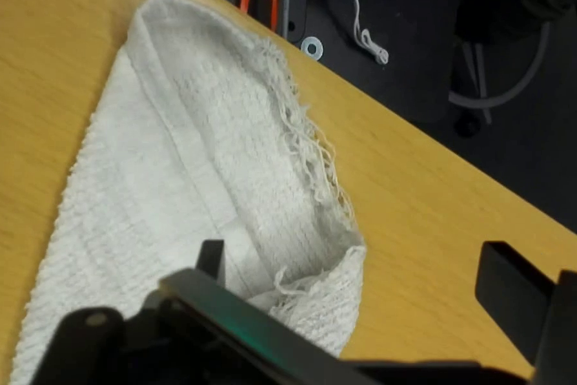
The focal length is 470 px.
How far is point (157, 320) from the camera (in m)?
0.110
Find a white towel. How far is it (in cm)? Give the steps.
Position in the image: (184, 174)
Edge pixels: (62, 196), (361, 291)
Span in the image = √((361 - 62)² + (291 - 196)²) = 314 px
True span ≈ 15.1 cm
Distance from the camera = focal length · true span / span in the image = 470 · 15.1 / 314 = 22.6 cm
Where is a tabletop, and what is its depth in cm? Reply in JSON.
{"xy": [430, 290], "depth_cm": 29.4}
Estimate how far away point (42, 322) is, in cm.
21.4
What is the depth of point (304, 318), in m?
0.233
